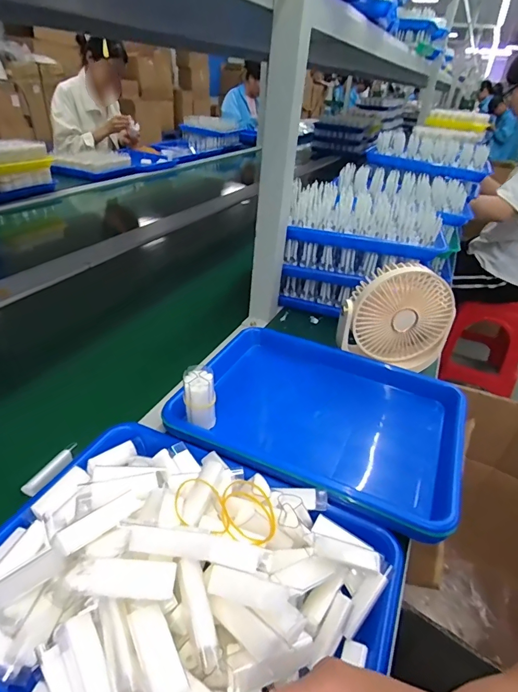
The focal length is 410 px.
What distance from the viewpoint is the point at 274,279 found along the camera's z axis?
0.706 metres

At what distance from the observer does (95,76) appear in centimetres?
175.9

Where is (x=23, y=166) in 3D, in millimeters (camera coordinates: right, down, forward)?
(-707, -538, 1219)

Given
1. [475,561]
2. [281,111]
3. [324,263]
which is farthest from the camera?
[475,561]

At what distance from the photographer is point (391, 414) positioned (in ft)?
1.946

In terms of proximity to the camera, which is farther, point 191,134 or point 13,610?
point 191,134

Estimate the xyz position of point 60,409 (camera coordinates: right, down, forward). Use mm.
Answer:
(-356, 113, 727)

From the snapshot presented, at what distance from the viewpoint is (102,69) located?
5.751 ft

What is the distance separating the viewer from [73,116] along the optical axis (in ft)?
5.890

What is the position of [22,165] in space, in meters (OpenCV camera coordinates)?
(-0.710, -0.541, 1.219)

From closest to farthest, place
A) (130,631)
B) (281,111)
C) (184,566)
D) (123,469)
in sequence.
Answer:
(130,631), (184,566), (123,469), (281,111)

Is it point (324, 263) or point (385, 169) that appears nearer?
point (324, 263)

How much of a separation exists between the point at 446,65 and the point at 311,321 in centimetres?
233.5

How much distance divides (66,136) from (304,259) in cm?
160.1

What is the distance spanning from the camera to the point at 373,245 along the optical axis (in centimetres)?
67.2

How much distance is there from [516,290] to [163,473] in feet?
5.291

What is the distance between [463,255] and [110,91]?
1694mm

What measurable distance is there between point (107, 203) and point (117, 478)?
2.084m

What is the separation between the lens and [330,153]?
2379 millimetres

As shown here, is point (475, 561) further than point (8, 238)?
No

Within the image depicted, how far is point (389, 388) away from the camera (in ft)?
1.913

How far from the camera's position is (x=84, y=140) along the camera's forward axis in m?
1.813

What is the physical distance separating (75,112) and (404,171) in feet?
5.043
